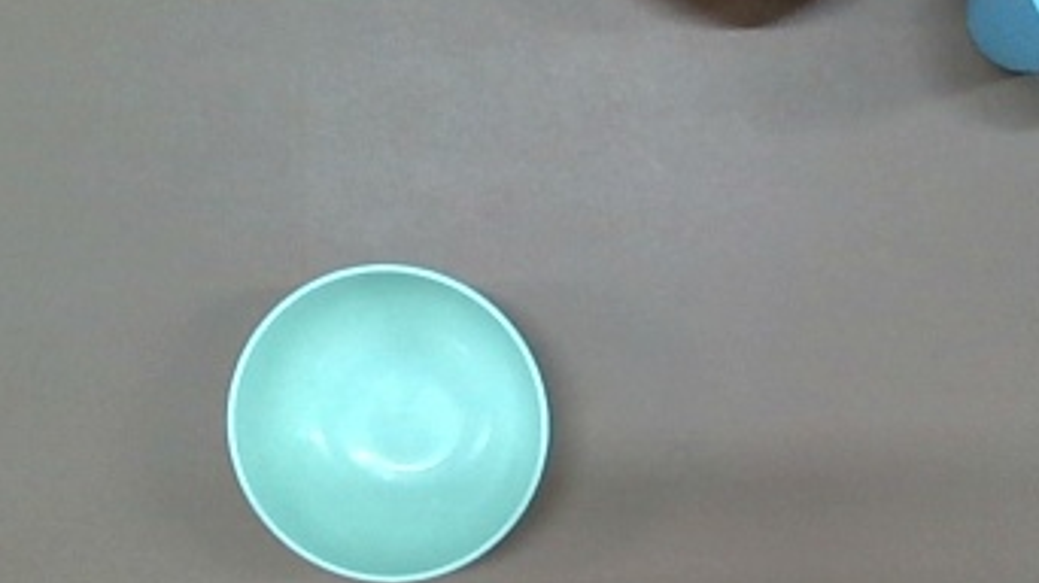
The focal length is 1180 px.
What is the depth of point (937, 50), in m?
0.525
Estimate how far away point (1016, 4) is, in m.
0.450
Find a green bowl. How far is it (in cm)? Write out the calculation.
Location: (384, 402)
Edge pixels: (229, 423), (548, 423)
Size in the image = 548 - 229 = 319 px
Actual size ~ 13.7 cm
Distance from the camera = focal length * actual size / size in the image = 1180 * 13.7 / 319 = 50.7 cm
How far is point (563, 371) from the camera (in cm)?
54.5
